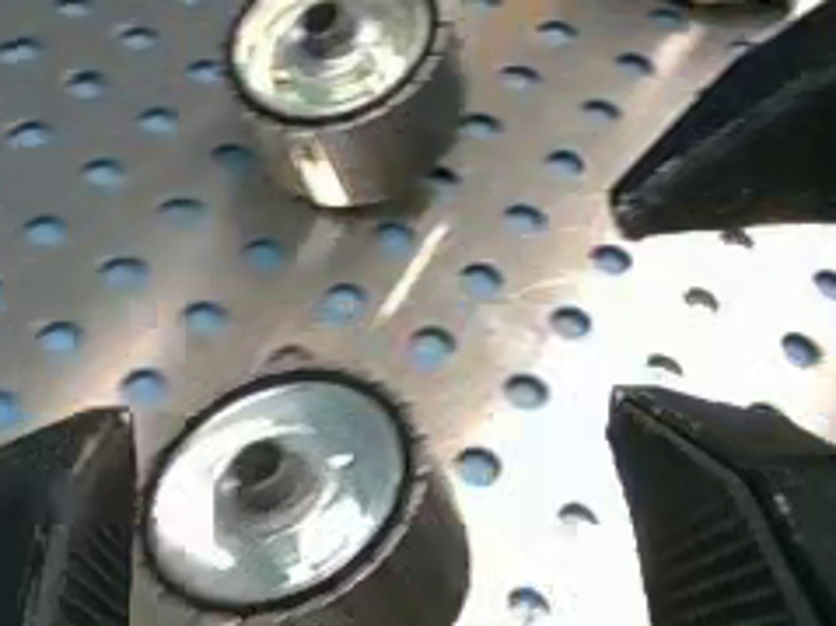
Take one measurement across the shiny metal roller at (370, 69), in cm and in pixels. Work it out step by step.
Physical size ≈ 3.4 cm
Opposite edges: (249, 116), (452, 38)
Apparent size = √((452 - 249)² + (116 - 38)²) = 217 px
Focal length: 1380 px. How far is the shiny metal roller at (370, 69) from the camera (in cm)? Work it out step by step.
Distance = focal length · physical size / apparent size = 1380 · 3.4 / 217 = 21.6 cm
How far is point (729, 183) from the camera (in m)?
0.136
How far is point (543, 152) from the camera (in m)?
0.238
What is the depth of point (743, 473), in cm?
8.4
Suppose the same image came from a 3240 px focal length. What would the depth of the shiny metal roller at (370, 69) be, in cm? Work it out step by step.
Distance = focal length · physical size / apparent size = 3240 · 3.4 / 217 = 50.8 cm
